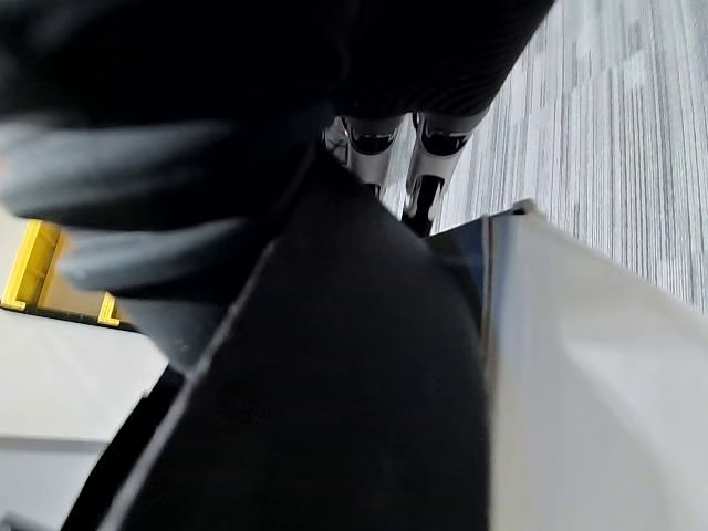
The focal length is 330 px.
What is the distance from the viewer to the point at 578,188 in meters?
0.718

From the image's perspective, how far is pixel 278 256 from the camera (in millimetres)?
65

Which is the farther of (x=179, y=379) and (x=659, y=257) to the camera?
(x=659, y=257)

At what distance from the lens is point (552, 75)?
845mm

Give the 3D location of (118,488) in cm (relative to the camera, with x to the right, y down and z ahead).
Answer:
(-4.5, 4.1, 6.5)

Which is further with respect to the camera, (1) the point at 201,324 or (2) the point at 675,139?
(2) the point at 675,139

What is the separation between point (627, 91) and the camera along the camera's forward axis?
0.668 m

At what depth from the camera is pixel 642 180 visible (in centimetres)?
61.3

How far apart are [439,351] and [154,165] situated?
7.4cm

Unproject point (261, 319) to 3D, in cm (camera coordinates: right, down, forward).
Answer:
(-1.5, 0.7, 6.1)

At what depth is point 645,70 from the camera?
645 millimetres

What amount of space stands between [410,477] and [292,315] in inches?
1.53

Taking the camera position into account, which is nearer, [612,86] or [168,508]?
[168,508]

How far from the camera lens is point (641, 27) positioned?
26.20 inches

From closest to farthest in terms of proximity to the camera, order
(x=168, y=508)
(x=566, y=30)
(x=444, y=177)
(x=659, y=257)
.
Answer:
(x=168, y=508) → (x=444, y=177) → (x=659, y=257) → (x=566, y=30)

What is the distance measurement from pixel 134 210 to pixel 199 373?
28mm

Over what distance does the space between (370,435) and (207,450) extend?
0.029 meters

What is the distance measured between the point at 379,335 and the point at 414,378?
0.012m

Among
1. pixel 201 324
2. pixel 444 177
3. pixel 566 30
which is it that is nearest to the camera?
pixel 201 324

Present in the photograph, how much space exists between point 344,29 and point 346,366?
57 millimetres

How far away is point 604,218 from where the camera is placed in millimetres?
656

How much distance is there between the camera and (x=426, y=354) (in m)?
0.082

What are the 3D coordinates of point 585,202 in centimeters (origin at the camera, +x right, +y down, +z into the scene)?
(50.8, -16.3, 69.6)
